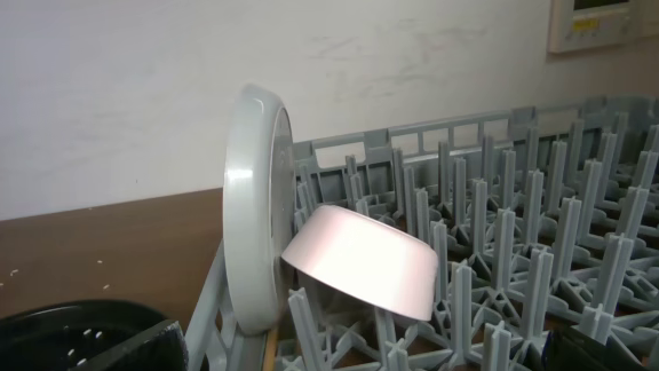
Q1. L/R offset to the rack at (620, 275) from the tips?
A1. Right by 7.2 inches

Q2. How far ahead along the tool axis is the rack at (620, 275) from the TCP?
A2. 5.7 inches

